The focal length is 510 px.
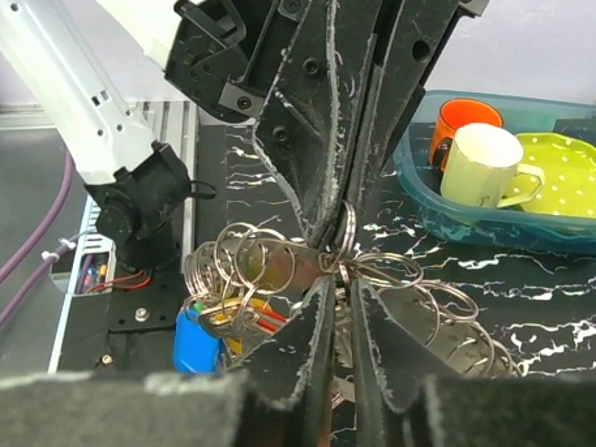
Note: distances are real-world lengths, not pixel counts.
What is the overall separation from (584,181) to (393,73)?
619 millimetres

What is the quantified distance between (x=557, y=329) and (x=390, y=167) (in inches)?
12.25

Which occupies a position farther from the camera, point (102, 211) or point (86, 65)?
point (102, 211)

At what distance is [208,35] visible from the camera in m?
0.301

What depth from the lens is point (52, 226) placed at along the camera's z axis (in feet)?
2.088

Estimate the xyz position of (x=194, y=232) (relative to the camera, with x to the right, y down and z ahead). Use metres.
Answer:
(-0.124, 0.011, 0.636)

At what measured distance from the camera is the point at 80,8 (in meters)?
0.694

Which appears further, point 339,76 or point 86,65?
point 86,65

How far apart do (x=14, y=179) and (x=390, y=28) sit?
64.3 cm

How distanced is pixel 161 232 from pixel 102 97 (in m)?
0.156

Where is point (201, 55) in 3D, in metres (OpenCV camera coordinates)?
(-0.057, -0.101, 0.311)

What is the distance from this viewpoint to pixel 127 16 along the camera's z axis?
0.331 m

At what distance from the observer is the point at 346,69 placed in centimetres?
17.0

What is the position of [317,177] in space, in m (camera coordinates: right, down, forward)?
(0.007, -0.015, 0.167)

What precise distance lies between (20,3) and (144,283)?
11.32 inches

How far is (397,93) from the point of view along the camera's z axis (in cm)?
17.4

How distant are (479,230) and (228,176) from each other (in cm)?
33.9

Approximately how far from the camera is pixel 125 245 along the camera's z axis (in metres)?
0.533

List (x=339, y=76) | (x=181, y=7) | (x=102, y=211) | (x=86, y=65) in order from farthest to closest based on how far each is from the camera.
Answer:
(x=102, y=211), (x=86, y=65), (x=181, y=7), (x=339, y=76)

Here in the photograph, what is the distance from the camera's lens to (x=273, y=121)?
0.211m

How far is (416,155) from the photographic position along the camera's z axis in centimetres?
70.6

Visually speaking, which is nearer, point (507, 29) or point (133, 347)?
point (133, 347)

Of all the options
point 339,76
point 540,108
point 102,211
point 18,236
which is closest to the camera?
point 339,76
